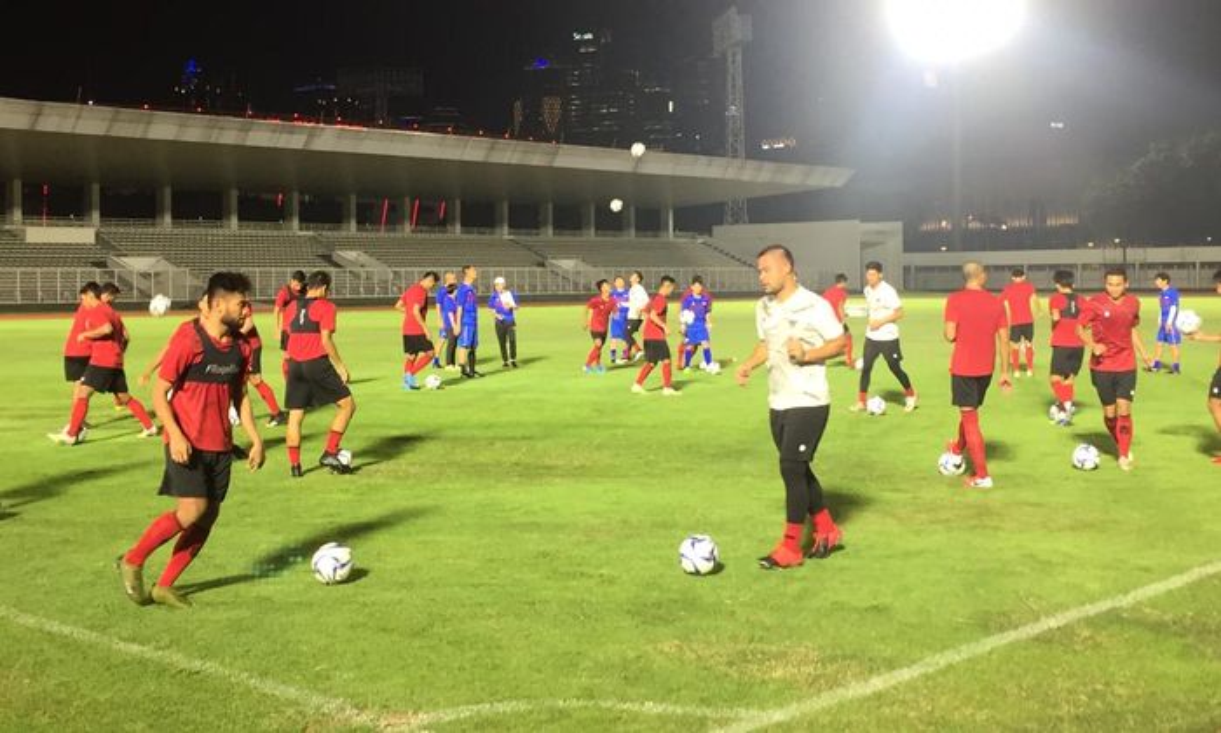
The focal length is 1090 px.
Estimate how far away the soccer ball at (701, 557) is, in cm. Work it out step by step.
Edges: (698, 534), (698, 576)
Actual size ~ 27.5 cm
Apparent size = 576 - 534 = 42 px
Distance from the camera = focal length * actual size / apparent size = 1090 * 27.5 / 42 = 713.7 cm
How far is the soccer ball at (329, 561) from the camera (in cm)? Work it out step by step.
Edges: (310, 563), (353, 563)
Actual size ~ 28.0 cm
Apparent size = 353 - 310 = 43 px
Distance from the camera = focal length * actual size / apparent size = 1090 * 28.0 / 43 = 709.8 cm
